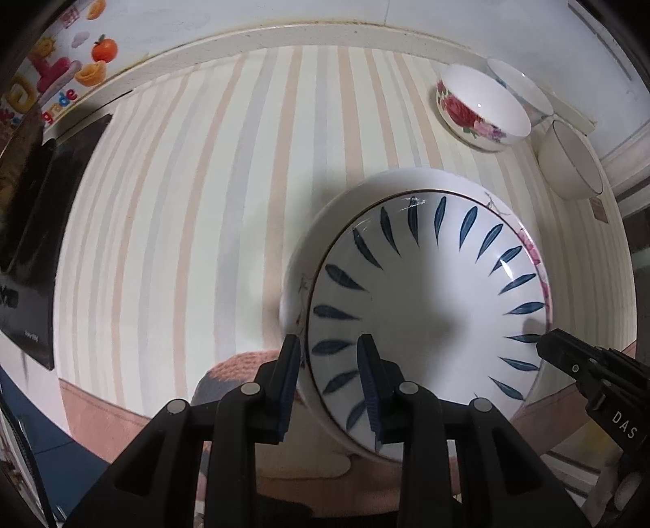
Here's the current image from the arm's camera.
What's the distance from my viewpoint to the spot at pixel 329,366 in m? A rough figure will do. 0.14m
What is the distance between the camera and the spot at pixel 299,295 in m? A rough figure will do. 0.13m
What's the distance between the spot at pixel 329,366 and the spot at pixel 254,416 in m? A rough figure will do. 0.07m
